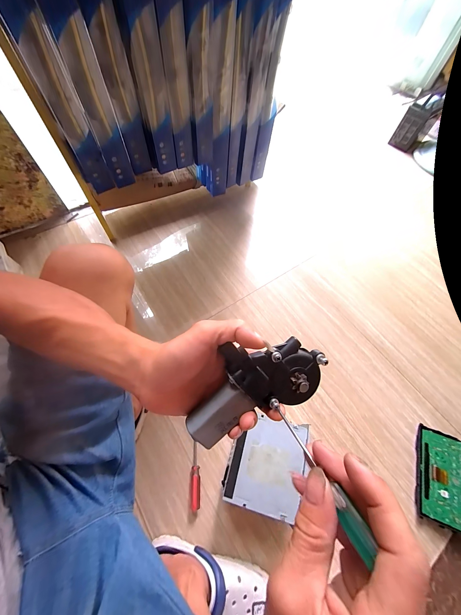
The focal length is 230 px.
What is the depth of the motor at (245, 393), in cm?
23.3
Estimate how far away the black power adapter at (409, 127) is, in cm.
121.0
